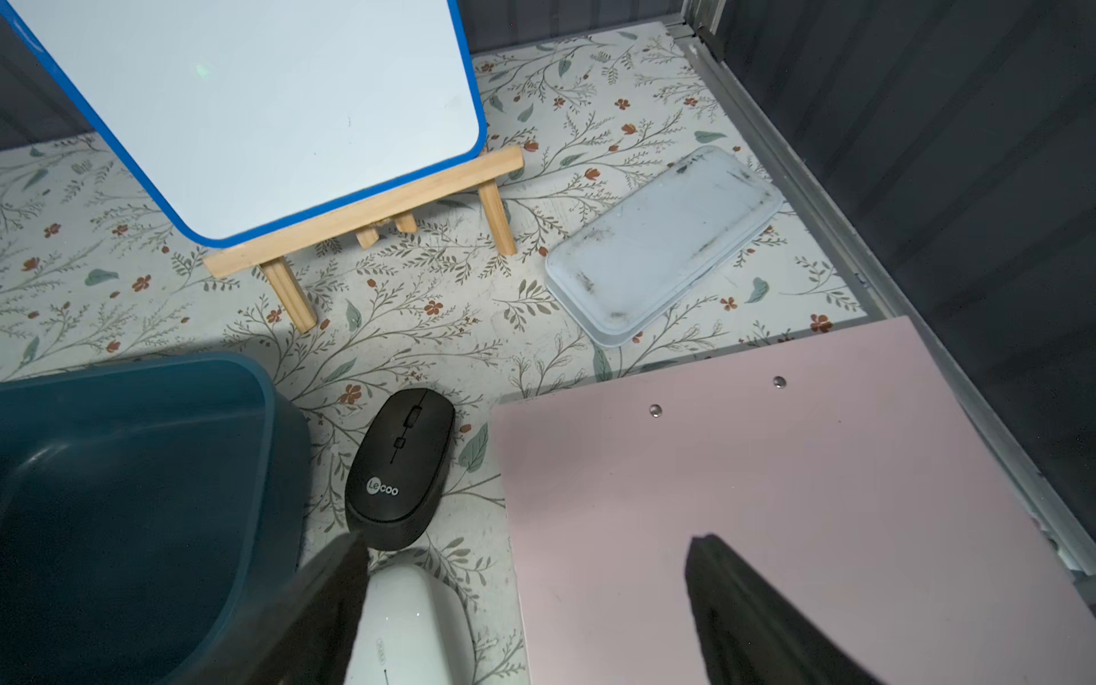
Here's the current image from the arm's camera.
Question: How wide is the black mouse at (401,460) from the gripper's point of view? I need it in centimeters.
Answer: That'd be about 6.0cm.

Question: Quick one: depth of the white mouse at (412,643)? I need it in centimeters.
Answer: About 20.2cm.

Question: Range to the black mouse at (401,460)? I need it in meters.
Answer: Approximately 0.246m.

